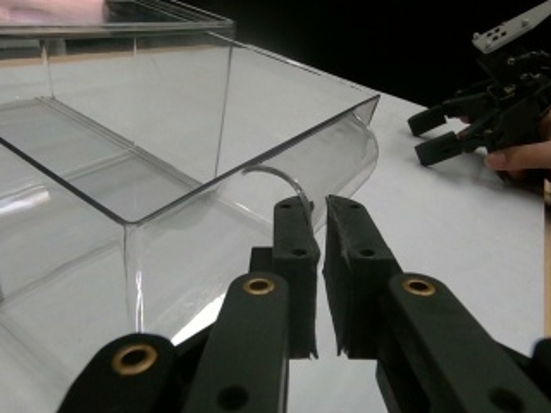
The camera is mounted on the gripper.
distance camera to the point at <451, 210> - 0.318 metres.
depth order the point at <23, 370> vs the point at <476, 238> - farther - The point at <476, 238>.
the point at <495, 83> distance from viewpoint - 0.380 metres.
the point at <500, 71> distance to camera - 0.347 metres.
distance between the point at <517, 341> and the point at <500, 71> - 0.257 metres.
